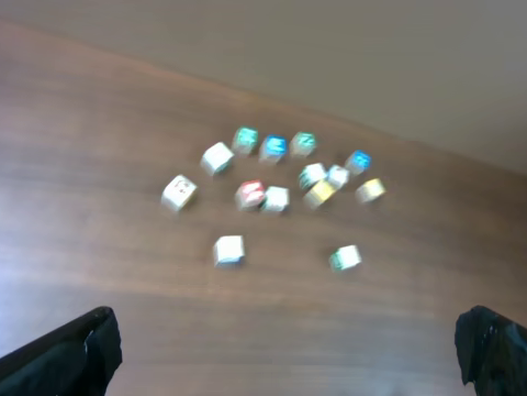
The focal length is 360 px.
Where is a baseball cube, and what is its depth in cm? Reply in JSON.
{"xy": [228, 248], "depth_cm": 49.9}
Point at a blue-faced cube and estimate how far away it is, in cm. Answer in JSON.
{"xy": [357, 164], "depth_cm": 66.5}
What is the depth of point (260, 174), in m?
0.61
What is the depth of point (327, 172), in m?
0.67
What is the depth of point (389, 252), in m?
0.64
